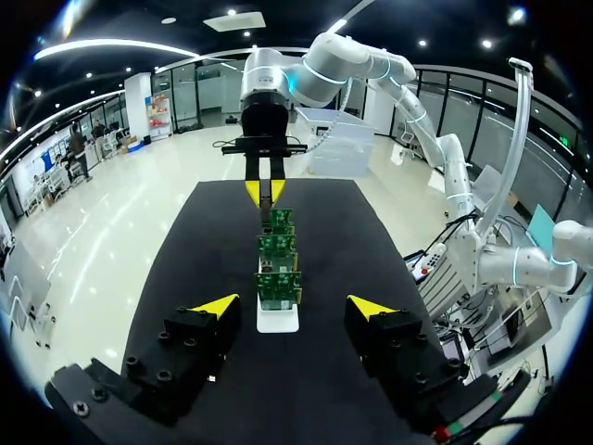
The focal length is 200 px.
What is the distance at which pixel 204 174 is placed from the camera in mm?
2557

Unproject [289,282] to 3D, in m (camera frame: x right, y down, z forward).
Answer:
(-0.013, 0.084, 0.281)

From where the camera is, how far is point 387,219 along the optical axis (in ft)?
6.50

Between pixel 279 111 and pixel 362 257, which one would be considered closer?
pixel 279 111

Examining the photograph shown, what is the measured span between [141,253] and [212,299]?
1634mm

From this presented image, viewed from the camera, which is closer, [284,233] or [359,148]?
[284,233]

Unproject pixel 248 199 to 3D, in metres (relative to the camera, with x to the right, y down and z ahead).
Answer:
(-0.178, -0.093, 0.680)

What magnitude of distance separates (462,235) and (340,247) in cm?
47.1

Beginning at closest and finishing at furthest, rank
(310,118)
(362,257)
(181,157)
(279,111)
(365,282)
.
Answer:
(279,111) < (365,282) < (362,257) < (310,118) < (181,157)

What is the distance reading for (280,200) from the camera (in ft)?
2.25

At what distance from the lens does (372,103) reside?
443.0 centimetres

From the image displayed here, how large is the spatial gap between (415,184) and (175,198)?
140.68 inches

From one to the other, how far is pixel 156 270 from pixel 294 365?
0.41 m

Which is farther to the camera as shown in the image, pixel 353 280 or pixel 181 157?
pixel 181 157

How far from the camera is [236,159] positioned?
298.5 cm

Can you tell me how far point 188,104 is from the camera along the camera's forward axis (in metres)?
4.23

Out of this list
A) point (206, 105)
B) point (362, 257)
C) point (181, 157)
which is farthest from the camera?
point (206, 105)

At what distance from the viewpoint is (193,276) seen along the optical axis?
410 millimetres

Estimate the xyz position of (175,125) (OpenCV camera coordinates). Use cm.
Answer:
(-370.4, -302.0, 446.2)

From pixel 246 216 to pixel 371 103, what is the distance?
5.64 meters

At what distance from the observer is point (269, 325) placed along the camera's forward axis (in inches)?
13.25

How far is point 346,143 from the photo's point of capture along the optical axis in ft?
7.48

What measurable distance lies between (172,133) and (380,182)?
5.79 meters
